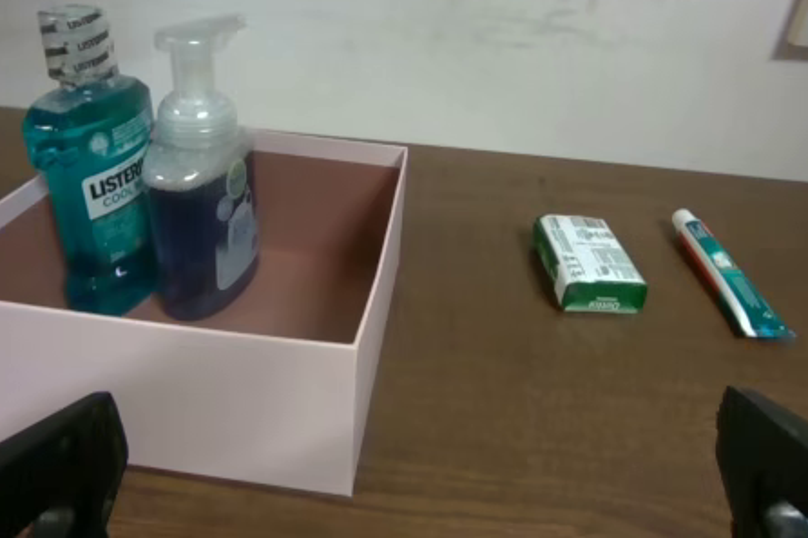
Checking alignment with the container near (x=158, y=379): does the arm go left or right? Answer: left
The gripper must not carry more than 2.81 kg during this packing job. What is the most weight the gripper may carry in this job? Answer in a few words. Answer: 2.81 kg
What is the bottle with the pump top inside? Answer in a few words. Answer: The pale pink box
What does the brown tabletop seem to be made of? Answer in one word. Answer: Wood
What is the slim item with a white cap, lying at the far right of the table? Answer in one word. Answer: Toothpaste
